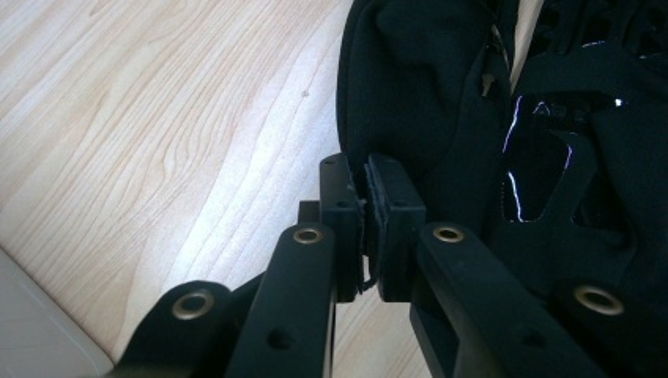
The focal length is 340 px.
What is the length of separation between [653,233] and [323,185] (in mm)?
140

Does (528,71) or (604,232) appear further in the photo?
(528,71)

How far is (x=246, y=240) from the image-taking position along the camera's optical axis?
18.2 centimetres

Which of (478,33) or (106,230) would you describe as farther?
(106,230)

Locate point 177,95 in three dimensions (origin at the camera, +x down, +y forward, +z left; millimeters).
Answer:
(-59, 217, 99)

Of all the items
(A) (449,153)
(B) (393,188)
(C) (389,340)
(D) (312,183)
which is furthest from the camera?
(D) (312,183)

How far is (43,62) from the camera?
243 mm

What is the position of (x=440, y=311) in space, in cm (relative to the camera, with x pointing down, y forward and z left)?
(2.7, 7.4, -2.3)

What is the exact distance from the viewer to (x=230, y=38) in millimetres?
224

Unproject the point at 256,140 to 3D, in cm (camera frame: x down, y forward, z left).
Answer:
(-2.8, 19.9, 4.4)

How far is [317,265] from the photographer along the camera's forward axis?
2.72 inches

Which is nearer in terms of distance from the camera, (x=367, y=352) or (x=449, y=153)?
(x=449, y=153)

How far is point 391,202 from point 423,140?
0.051 metres

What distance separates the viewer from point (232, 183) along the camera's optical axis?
0.193 metres

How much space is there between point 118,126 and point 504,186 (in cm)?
22.8

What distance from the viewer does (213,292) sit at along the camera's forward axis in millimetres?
62

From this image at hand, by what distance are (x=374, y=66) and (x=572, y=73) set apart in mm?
119

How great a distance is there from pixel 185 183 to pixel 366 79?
128 millimetres

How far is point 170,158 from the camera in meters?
0.204

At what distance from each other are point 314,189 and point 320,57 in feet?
0.278

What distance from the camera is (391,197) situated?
8.5 centimetres

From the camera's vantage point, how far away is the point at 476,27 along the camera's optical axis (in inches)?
5.30

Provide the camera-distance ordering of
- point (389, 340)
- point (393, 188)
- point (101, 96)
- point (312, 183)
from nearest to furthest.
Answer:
point (393, 188) < point (389, 340) < point (312, 183) < point (101, 96)
